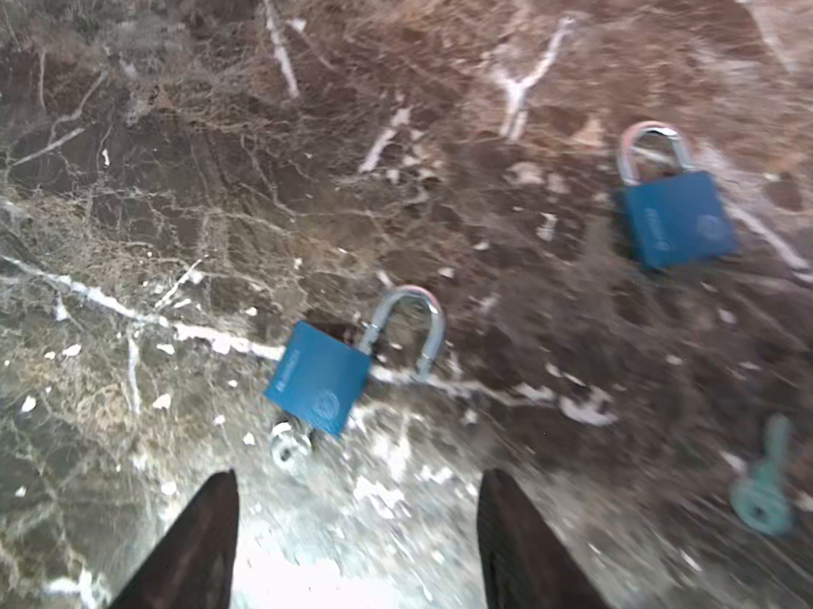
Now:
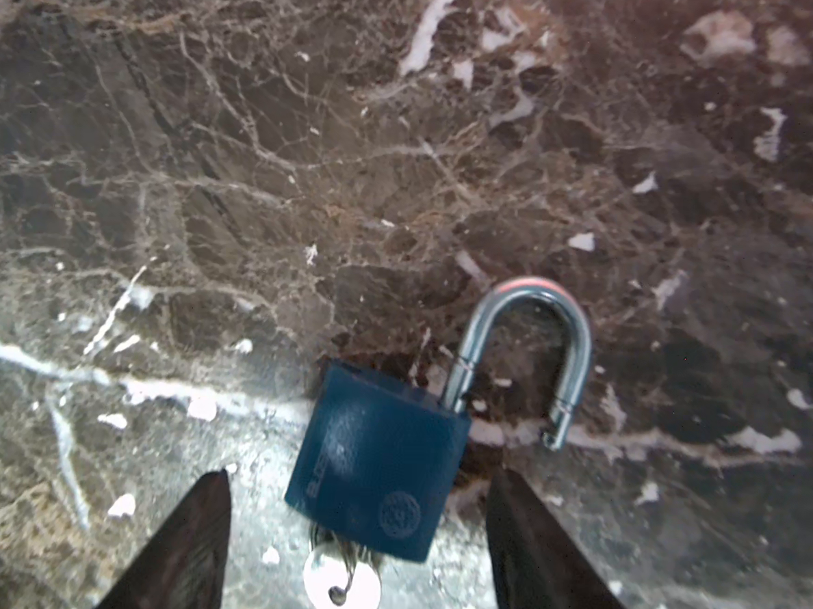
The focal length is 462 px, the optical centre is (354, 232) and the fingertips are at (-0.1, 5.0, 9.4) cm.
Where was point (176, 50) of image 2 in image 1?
[238, 143]
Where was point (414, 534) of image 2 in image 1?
[334, 418]
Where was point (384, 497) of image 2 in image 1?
[319, 394]
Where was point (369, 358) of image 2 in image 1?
[323, 325]
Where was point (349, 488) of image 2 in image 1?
[300, 388]
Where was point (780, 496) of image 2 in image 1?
[540, 424]
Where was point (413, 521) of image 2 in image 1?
[334, 410]
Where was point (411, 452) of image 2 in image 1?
[337, 370]
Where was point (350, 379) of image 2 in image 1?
[309, 328]
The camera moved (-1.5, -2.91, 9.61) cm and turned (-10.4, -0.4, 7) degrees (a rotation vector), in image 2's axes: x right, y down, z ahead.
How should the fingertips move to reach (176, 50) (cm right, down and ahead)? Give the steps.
Same point in image 1: (238, 143)
Lens distortion: small
With the camera's turn undone = (238, 143) rotated by (10.4, 0.4, -7) degrees = (220, 68)
Shift in x = 220 - 176 = 44 px
Pixels from centre = 220 - 354 = -134 px
Depth = (focal length * move right - pixels from centre * move ahead) / shift = (462 * (-1.5) - (-134) * 9.61) / 44 = (-693 - (-1287.74)) / 44 = 594.74 / 44 = 13.5 cm
Right of the camera: about -5.3 cm
Down from the camera: about -5.1 cm
Offset = (right, down, depth) - fingertips = (-5.3, -5.1, 13.5) - (-0.1, 5.0, 9.4) = (-5.2, -10.1, 4.1) cm
Would closing now pinch that exact spot? no
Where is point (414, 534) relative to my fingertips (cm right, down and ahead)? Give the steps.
Same point in image 1: (334, 418)
Lens distortion: small
With the camera's turn undone = (334, 418) rotated by (10.4, 0.4, -7) degrees = (355, 327)
Shift in y = 327 - 534 = -207 px
Pixels from centre = 327 - 232 = 95 px
Depth = (focal length * move down - pixels from centre * move ahead) / shift = (462 * (-2.91) - 95 * 9.61) / (-207) = (-1344.42 - 912.95) / (-207) = -2257.37 / (-207) = 10.9 cm
Right of the camera: about 1.4 cm
Down from the camera: about 6.7 cm
Offset = (right, down, depth) - fingertips = (1.4, 6.7, 10.9) - (-0.1, 5.0, 9.4) = (1.5, 1.7, 1.5) cm
Would closing now pinch that exact spot? no
